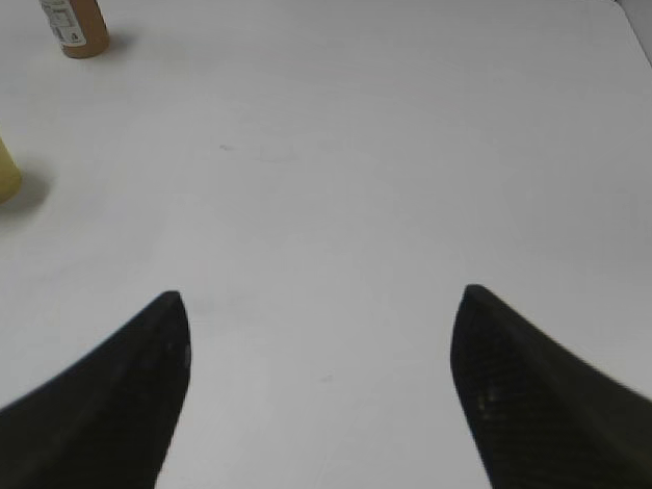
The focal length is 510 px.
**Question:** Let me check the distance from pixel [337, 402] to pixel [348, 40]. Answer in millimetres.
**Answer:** 387mm.

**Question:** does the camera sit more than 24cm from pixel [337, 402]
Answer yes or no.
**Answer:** Yes.

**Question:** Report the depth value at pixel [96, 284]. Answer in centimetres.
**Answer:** 37cm.

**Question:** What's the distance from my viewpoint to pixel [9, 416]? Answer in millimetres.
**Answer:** 70mm.

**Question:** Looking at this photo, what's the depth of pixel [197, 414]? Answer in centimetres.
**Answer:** 32cm.

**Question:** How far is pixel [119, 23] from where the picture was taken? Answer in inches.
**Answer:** 22in.

